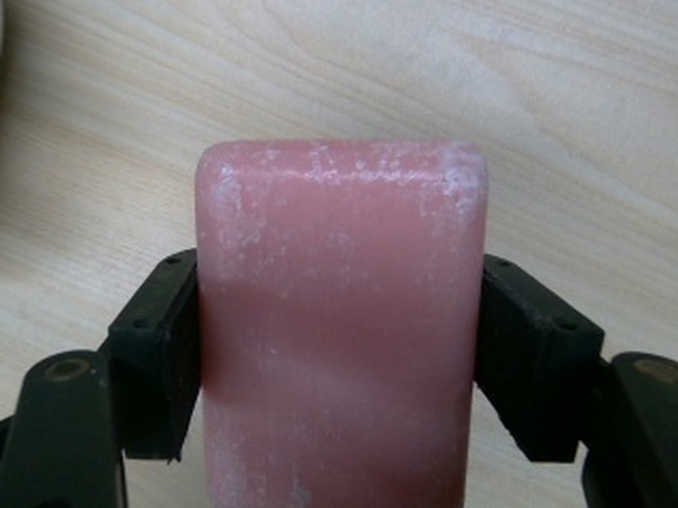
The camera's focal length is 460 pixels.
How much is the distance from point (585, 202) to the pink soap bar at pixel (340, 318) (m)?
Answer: Straight line: 0.107 m.
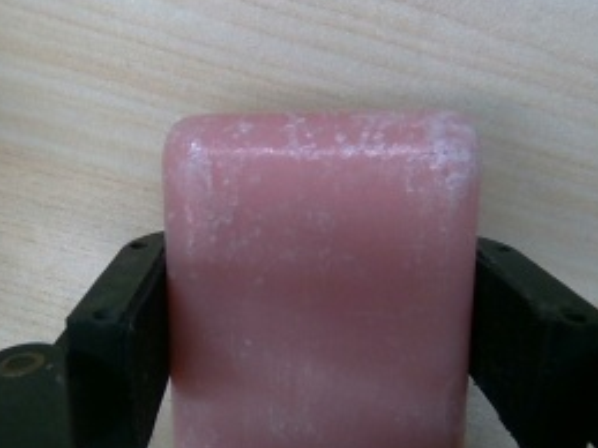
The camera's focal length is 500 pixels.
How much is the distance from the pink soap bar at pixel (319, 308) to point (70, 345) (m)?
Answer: Straight line: 0.037 m.
